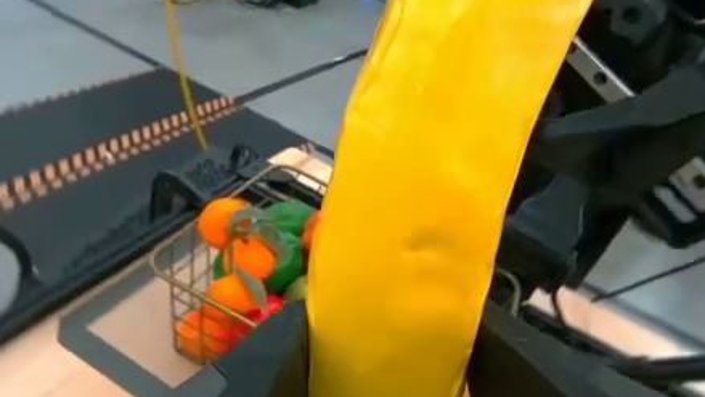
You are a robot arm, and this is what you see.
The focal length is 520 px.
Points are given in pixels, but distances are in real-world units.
<question>Distance between the spot at pixel <644, 331> and the spot at pixel <694, 206> please</question>
<answer>56.8 centimeters</answer>
<question>Which is farther from the spot the photo was taken from, the spot at pixel <153, 23> or the spot at pixel <464, 85>?</question>
<answer>the spot at pixel <153, 23></answer>
<question>please estimate depth for the spot at pixel <538, 13></question>
<answer>7.5 centimeters</answer>
<question>which is deeper the spot at pixel <570, 73> or the spot at pixel <103, 341></question>
<answer>the spot at pixel <103, 341></answer>
